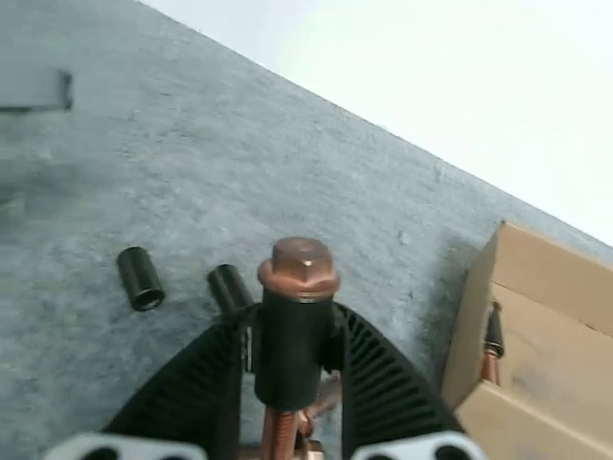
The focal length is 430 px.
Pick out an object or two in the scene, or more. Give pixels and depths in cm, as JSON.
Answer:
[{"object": "cardboard box", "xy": [551, 278], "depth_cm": 30.3}, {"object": "copper bolt", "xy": [298, 267], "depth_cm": 10.8}, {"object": "black sleeve", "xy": [289, 348], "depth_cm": 11.3}]

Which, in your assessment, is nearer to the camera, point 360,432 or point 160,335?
point 360,432

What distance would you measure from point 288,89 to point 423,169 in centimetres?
17.9

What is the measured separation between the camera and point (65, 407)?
184mm

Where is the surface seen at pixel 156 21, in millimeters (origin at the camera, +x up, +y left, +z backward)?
(259, 200, -538)

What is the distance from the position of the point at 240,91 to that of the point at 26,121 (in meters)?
0.199

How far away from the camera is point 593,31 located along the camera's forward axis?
0.349 meters

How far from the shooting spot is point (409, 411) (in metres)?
0.084

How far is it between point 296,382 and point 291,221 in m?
0.204

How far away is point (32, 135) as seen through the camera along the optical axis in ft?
1.022

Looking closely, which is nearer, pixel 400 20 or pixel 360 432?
pixel 360 432

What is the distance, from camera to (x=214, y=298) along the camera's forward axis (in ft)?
0.804

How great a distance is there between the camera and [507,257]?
30.8 cm

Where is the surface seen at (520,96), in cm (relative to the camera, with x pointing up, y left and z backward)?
(12.3, -18.5, -39.7)

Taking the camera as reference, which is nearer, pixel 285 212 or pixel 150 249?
pixel 150 249

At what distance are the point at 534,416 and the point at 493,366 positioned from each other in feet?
0.222

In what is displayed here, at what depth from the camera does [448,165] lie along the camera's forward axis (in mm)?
452

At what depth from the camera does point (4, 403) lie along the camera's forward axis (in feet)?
0.585
